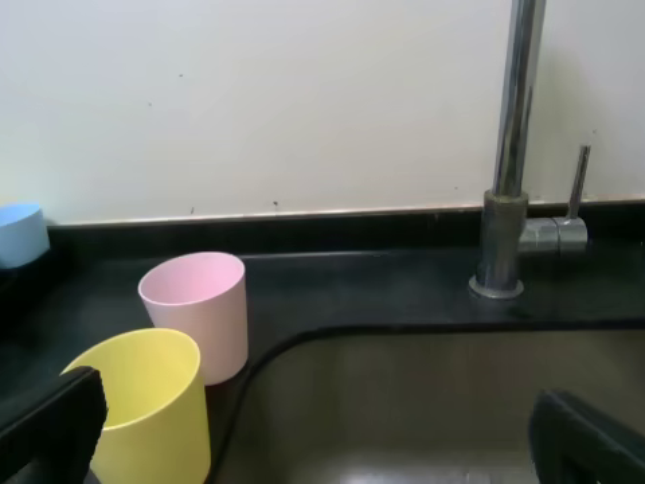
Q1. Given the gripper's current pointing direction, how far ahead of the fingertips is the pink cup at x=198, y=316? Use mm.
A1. 166mm

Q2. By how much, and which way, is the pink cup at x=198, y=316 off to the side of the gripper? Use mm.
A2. Left 82mm

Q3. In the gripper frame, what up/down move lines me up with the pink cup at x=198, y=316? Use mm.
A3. Down 104mm

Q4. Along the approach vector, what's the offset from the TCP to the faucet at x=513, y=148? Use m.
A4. 0.301m

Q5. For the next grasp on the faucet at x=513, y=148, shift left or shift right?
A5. Right

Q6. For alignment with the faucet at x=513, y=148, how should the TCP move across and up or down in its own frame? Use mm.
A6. Right 162mm, down 27mm

